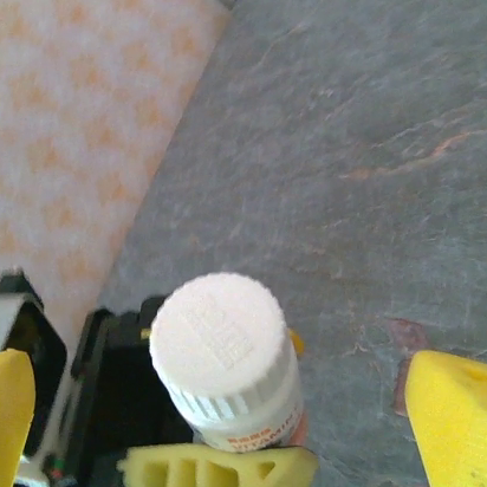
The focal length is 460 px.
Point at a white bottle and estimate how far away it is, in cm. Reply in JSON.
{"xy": [222, 354], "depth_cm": 13.2}
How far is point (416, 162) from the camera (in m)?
0.41
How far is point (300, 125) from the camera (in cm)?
53.8
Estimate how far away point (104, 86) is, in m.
0.73
